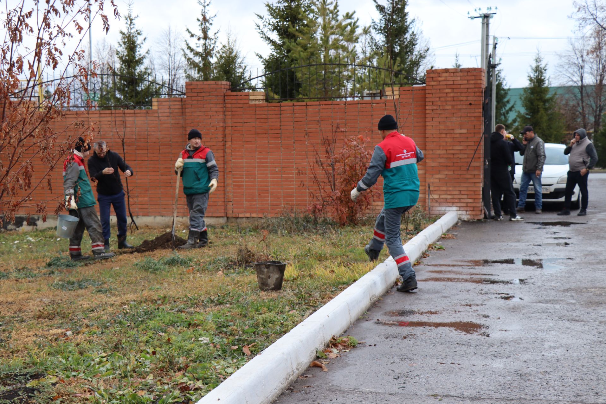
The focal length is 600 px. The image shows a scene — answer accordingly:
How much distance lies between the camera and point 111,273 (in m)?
7.95

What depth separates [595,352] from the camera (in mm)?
4315

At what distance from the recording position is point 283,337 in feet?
14.0

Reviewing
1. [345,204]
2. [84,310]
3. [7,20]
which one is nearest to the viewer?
[7,20]

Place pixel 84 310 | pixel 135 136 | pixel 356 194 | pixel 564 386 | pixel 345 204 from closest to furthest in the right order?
pixel 564 386, pixel 84 310, pixel 356 194, pixel 345 204, pixel 135 136

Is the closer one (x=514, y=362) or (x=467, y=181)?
(x=514, y=362)

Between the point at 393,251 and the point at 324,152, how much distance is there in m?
5.74

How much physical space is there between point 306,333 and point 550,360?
1724mm

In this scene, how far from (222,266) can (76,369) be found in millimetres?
4053

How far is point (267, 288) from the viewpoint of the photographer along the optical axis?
245 inches

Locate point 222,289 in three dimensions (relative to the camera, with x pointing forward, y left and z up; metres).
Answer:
(6.36, 0.85, -0.93)

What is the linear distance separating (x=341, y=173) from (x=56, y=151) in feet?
21.1

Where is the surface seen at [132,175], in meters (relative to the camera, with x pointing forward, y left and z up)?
(9.74, 2.79, 0.44)

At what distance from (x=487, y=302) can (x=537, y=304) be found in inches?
18.0

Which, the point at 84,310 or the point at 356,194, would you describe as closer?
the point at 84,310

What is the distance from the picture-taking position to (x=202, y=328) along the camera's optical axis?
15.9 feet

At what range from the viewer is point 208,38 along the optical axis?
29.0 m

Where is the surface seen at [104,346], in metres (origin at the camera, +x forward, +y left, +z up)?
(4.47, 1.49, -1.08)

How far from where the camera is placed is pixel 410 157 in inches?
262

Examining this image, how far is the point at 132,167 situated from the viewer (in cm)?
1312

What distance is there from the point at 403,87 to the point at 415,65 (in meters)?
19.0

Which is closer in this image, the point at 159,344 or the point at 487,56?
the point at 159,344

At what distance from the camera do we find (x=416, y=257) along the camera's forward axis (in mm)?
8077
